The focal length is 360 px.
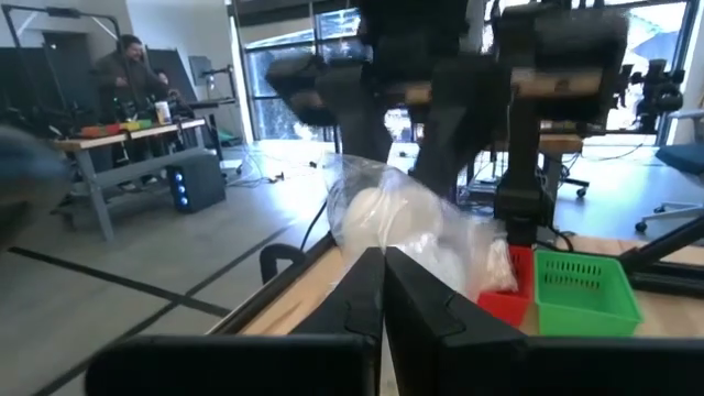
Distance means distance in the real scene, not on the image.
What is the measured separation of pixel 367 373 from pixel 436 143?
5.49 inches

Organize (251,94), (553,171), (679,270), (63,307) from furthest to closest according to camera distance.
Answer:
(251,94) > (63,307) > (553,171) > (679,270)

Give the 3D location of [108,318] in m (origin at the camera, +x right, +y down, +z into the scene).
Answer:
(-1.456, 0.693, 2.088)

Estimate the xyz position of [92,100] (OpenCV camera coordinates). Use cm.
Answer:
(-262.0, -101.1, 353.4)

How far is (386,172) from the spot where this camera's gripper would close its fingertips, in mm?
39

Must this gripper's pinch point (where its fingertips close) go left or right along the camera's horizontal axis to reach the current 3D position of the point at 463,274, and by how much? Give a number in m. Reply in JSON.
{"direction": "right", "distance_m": 0.033}

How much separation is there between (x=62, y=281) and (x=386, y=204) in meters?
3.266

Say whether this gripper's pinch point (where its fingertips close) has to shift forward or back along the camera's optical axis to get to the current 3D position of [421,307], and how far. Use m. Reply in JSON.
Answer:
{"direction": "back", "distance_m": 0.041}

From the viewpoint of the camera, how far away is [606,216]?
8.793ft

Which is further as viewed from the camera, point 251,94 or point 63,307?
point 251,94

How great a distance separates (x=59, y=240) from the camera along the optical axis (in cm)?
320.8

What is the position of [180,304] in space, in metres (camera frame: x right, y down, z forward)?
(-1.062, 0.630, 2.170)

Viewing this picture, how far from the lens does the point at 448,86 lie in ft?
0.535

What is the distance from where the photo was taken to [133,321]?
203.3 cm

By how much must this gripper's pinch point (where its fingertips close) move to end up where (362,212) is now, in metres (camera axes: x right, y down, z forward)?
(-0.007, -0.015, 0.014)

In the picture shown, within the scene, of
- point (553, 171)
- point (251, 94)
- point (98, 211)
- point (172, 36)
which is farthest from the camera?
point (251, 94)

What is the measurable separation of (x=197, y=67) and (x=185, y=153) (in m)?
1.476

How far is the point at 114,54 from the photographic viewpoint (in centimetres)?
354.3

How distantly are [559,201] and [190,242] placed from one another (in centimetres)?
312.9

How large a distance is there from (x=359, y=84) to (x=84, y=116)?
13.806 feet

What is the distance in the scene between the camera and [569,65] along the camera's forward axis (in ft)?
0.518

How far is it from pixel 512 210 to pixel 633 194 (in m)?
3.270

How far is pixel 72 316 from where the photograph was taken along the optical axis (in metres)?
2.141

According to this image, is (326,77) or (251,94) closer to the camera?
(326,77)

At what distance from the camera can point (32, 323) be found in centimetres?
209.9

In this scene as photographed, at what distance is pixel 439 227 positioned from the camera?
5.36 inches

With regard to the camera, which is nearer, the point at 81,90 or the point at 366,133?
the point at 366,133
